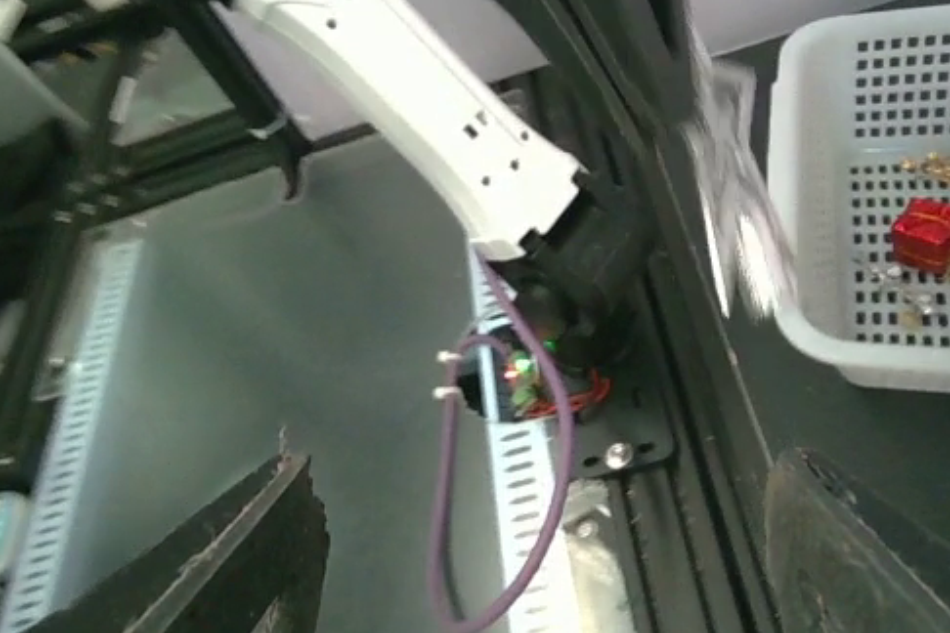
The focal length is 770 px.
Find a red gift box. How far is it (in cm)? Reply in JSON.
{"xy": [929, 233], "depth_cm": 48.0}
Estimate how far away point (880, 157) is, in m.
0.572
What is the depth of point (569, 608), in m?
0.440
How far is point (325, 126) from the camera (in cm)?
78.4
